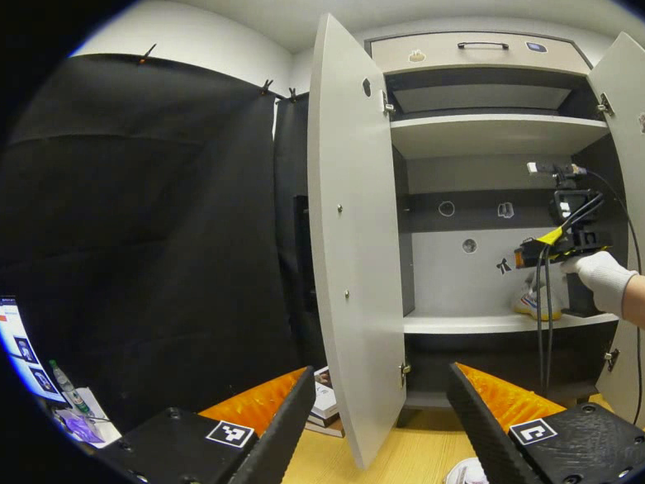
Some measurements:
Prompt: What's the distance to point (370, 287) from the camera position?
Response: 13.8 inches

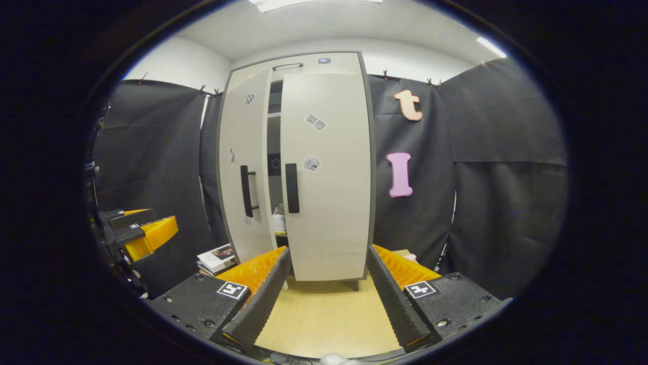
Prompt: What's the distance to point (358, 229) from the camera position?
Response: 18.8 inches

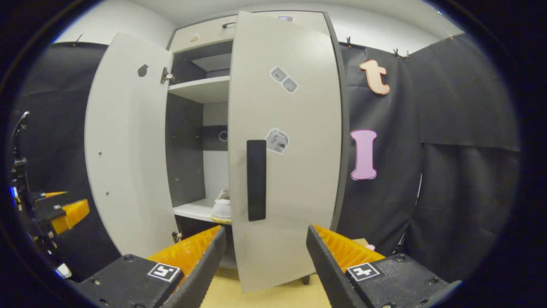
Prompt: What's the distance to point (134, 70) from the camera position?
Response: 10.6 inches

